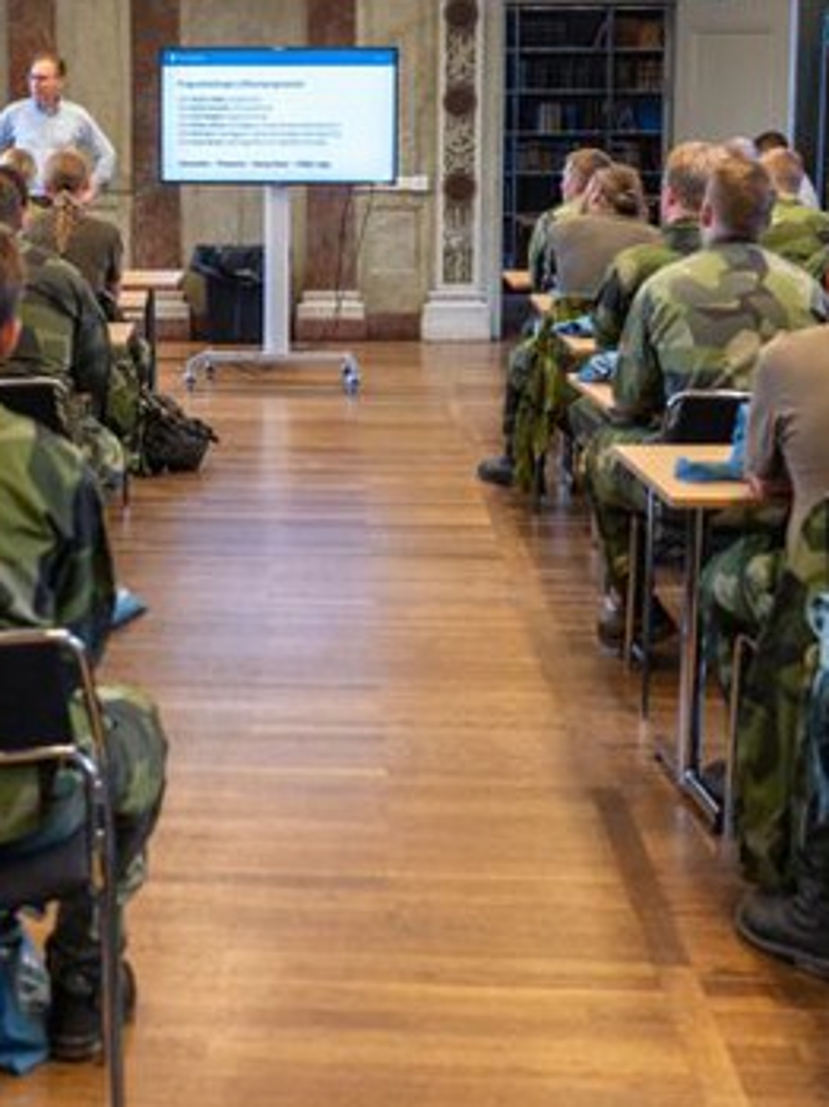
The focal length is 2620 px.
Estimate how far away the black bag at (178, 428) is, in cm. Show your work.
Edge pixels: (160, 392), (160, 474)
Real size ≈ 31.4 cm
Apparent size = 474 − 392 = 82 px
Distance = focal length × real size / apparent size = 2620 × 31.4 / 82 = 1003.3 cm
